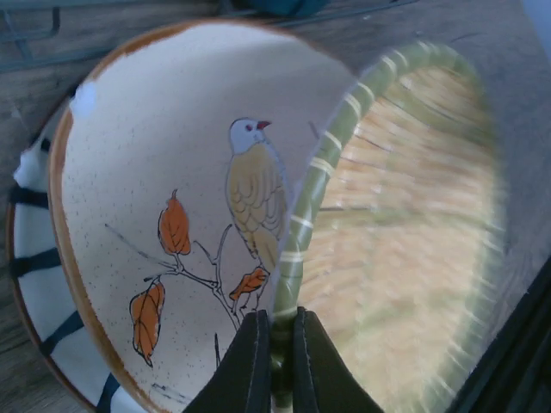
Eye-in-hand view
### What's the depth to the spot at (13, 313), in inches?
The depth is 5.1 in.

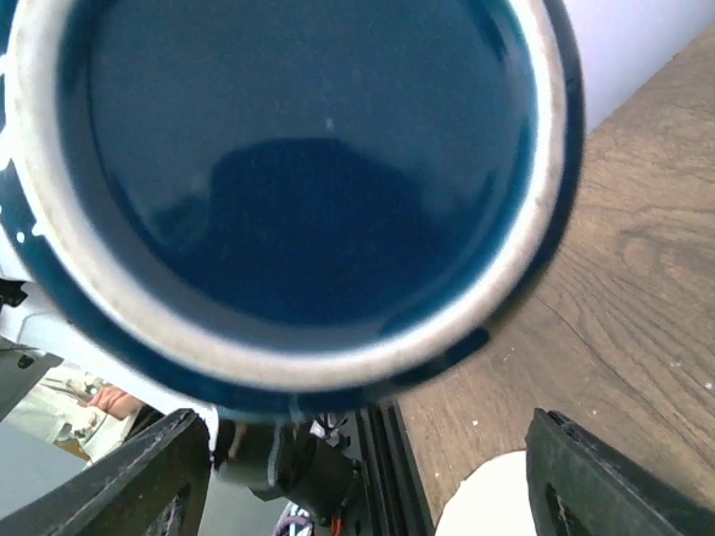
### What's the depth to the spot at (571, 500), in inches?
The depth is 2.9 in.

